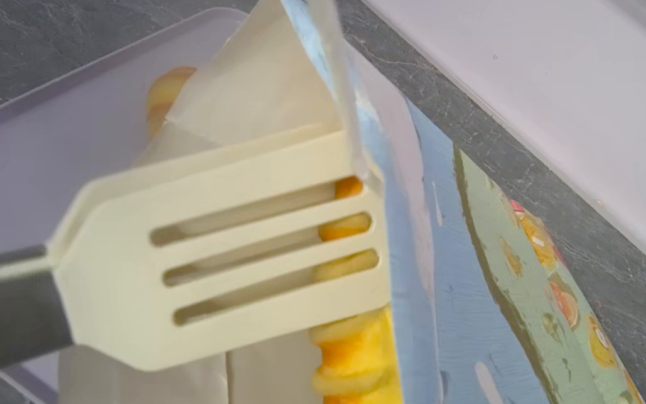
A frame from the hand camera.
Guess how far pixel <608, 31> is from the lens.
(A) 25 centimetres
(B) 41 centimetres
(B) 41 centimetres

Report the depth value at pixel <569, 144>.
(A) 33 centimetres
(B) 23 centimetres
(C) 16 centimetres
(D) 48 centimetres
(D) 48 centimetres

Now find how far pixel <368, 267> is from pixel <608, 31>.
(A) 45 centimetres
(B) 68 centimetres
(A) 45 centimetres

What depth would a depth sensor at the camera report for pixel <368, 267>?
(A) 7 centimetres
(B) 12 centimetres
(B) 12 centimetres

